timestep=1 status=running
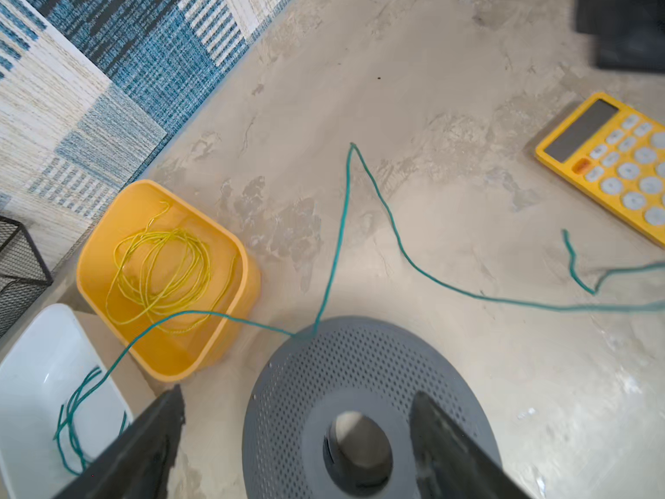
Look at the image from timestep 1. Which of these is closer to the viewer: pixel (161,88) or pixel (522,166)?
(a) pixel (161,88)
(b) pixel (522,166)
b
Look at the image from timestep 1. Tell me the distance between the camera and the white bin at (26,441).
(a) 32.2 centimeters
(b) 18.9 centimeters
a
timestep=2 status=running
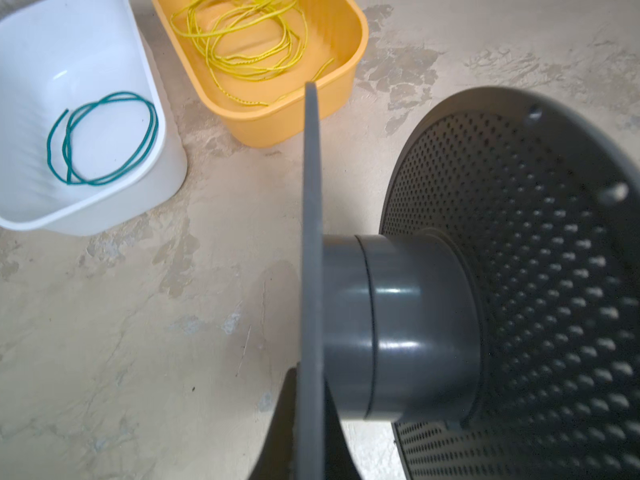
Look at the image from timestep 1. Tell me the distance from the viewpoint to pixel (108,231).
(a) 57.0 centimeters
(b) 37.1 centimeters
b
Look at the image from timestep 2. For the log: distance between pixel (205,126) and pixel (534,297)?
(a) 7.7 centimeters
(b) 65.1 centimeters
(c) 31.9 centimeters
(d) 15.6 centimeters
c
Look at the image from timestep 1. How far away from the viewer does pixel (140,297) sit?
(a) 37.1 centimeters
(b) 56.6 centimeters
a
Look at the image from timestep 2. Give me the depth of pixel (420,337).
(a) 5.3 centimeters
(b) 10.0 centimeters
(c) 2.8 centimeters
b
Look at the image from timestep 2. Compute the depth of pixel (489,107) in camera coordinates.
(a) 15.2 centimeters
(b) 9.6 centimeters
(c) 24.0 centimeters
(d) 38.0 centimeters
b
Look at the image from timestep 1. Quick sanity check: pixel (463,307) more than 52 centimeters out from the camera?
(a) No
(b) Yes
a
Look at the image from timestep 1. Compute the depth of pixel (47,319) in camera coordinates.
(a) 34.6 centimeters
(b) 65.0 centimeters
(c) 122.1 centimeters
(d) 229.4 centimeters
a
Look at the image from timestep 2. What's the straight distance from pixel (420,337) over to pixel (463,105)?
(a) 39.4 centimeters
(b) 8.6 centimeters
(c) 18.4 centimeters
b
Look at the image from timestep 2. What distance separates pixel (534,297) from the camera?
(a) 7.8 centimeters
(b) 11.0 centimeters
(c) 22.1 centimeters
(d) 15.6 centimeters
a
